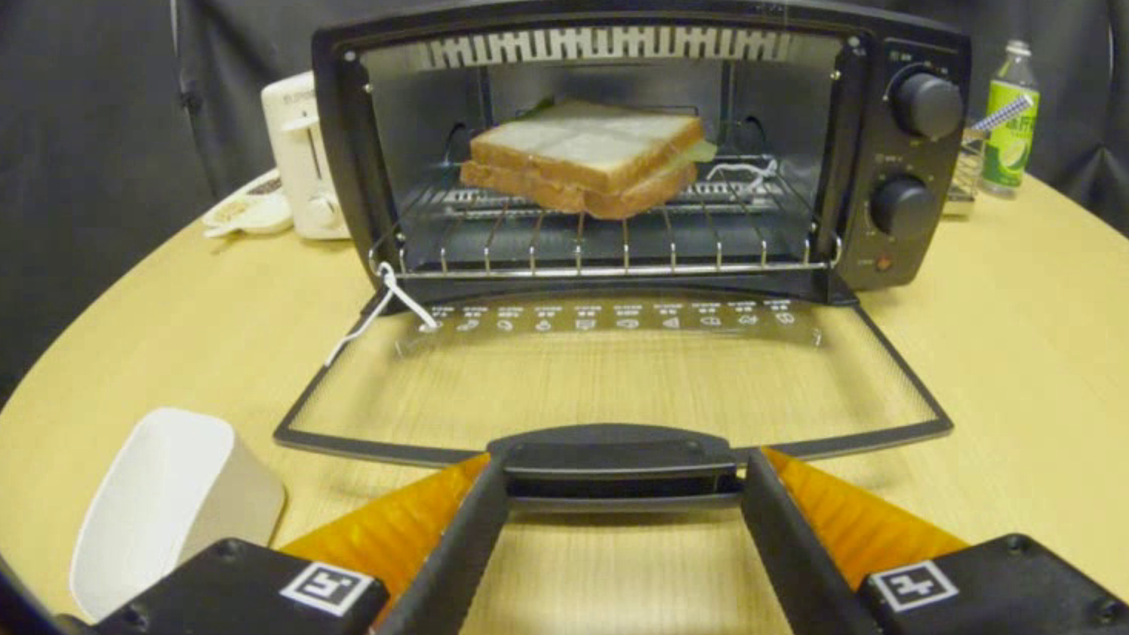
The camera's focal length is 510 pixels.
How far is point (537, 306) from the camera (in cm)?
27.4
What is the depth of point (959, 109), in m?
0.189
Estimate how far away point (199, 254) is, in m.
0.350
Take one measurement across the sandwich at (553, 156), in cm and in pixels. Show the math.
True size ≈ 12.3 cm
Edges: (470, 147), (698, 172)
Apparent size = √((698 - 470)² + (172 - 147)²) = 229 px
